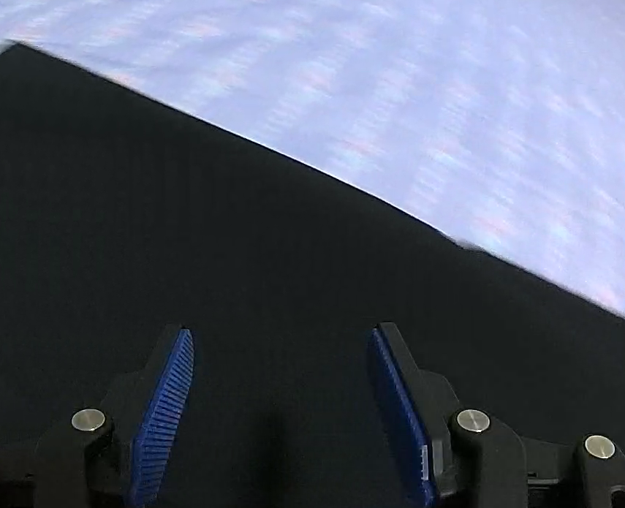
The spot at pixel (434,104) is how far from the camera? 322 millimeters
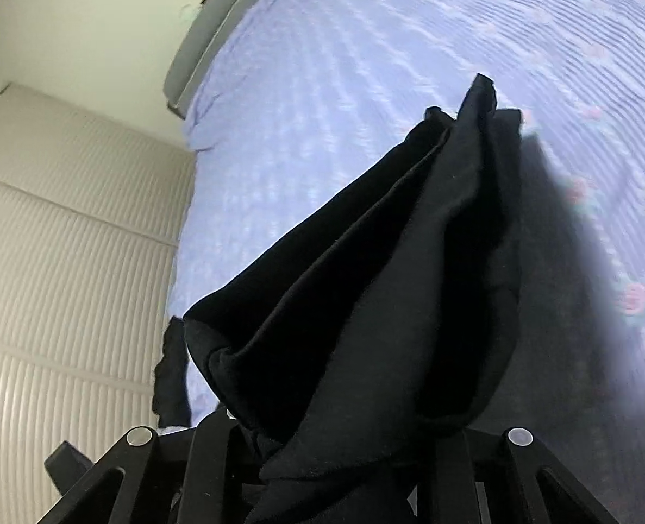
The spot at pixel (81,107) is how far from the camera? 1907 millimeters
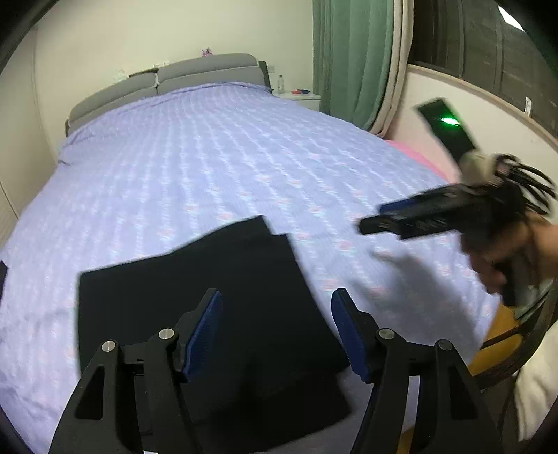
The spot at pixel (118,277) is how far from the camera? 252 millimeters
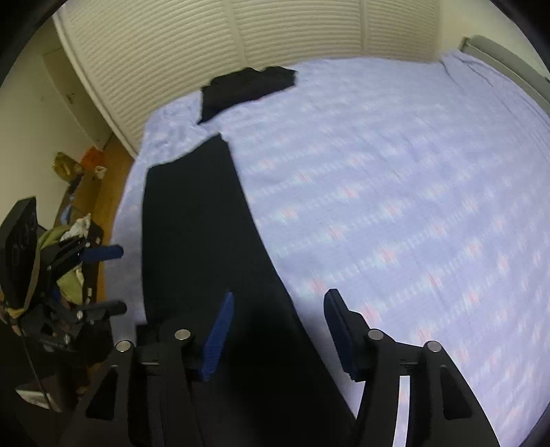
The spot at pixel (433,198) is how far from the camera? 241 millimeters
